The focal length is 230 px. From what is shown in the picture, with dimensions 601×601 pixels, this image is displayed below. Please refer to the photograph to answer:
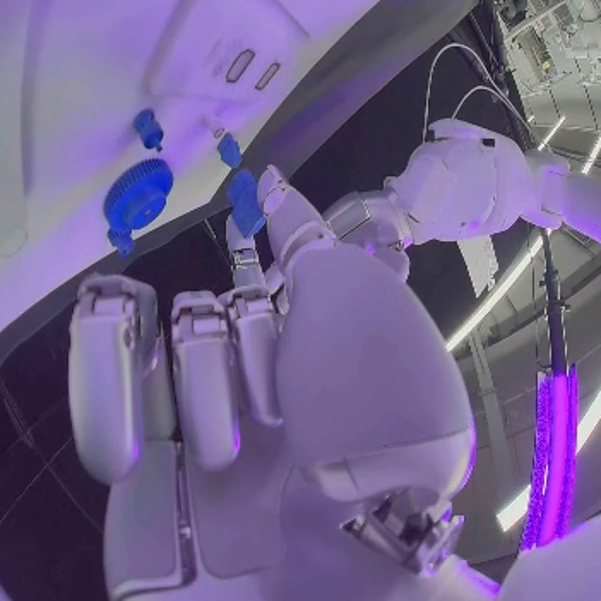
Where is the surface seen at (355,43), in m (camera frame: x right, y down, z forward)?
(0.062, -0.229, 0.190)

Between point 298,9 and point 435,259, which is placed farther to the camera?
point 435,259

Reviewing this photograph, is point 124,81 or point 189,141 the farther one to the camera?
point 189,141

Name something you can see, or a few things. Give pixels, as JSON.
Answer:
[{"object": "small blue block", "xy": [245, 201]}]

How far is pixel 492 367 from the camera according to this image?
7.690 feet

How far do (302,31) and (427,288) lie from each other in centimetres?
111.2

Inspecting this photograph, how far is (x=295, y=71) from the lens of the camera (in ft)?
0.56

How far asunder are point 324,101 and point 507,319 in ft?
12.55

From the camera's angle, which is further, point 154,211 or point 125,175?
point 154,211

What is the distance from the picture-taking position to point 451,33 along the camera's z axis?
376 millimetres

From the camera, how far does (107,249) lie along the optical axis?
0.585 feet

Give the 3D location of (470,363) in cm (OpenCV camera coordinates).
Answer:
(221.0, 72.5, 254.6)

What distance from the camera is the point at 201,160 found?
20.0 cm

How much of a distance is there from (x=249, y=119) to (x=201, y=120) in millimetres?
70

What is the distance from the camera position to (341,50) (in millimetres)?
189

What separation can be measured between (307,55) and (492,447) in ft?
8.61

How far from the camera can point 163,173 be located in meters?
0.15

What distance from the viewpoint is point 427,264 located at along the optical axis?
39.78 inches
